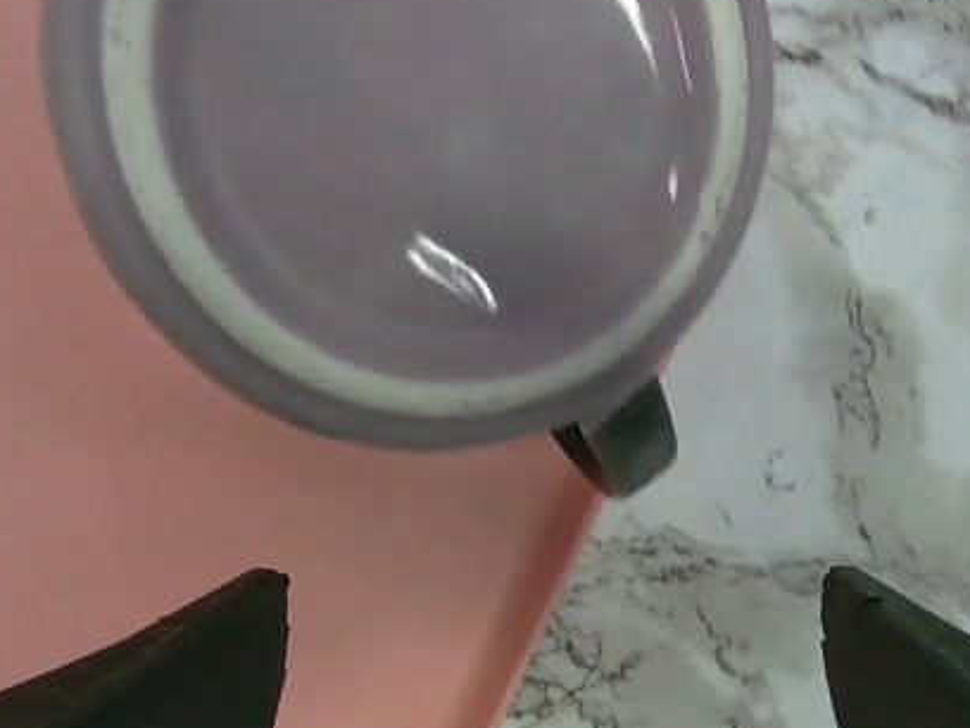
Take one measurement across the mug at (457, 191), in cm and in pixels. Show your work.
True size: about 7.7 cm
Opposite edges: (74, 191), (754, 191)
Size in pixels = 754 - 74 = 680 px
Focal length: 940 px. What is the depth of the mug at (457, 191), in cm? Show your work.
Distance = focal length * true size / size in pixels = 940 * 7.7 / 680 = 10.6 cm
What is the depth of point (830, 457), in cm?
24.0
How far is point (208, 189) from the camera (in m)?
0.097
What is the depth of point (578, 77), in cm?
10.6
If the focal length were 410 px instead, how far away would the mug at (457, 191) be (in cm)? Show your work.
Distance = focal length * true size / size in pixels = 410 * 7.7 / 680 = 4.6 cm
